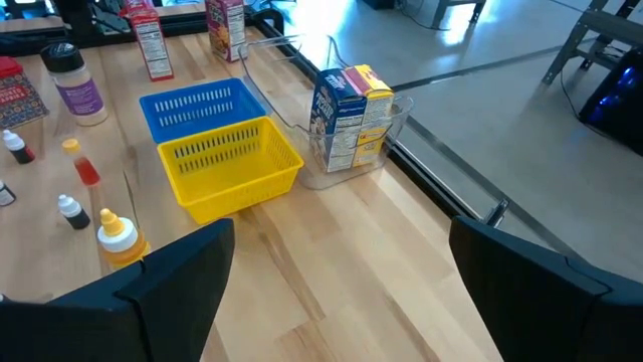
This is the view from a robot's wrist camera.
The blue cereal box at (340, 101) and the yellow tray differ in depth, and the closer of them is the blue cereal box.
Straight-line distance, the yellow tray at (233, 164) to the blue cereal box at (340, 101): 18.2 cm.
